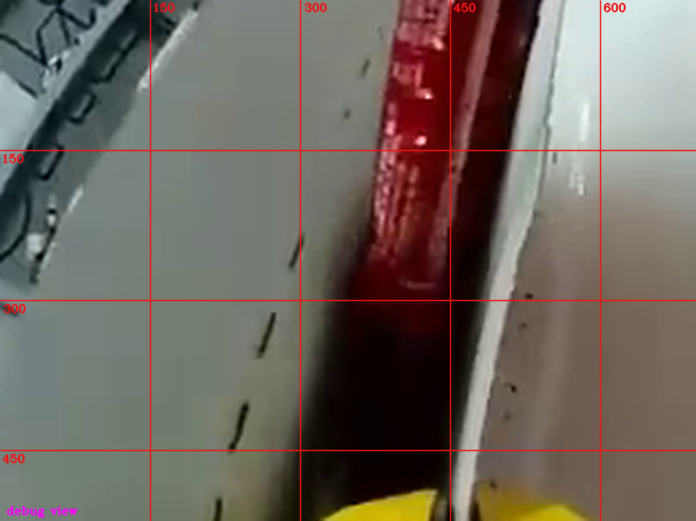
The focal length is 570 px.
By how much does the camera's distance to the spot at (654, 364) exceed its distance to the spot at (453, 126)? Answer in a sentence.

My estimate is 5.7 centimetres.

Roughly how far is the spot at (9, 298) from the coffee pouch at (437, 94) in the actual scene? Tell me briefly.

approx 168.8 centimetres

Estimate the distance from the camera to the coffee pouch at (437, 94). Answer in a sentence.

It's about 11.7 centimetres away.

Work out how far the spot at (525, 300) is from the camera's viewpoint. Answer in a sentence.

The depth is 24.5 centimetres.

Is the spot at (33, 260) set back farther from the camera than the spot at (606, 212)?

Yes.

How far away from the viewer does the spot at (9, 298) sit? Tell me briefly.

Depth: 144.7 centimetres.

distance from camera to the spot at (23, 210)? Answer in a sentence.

It's roughly 201.1 centimetres from the lens.

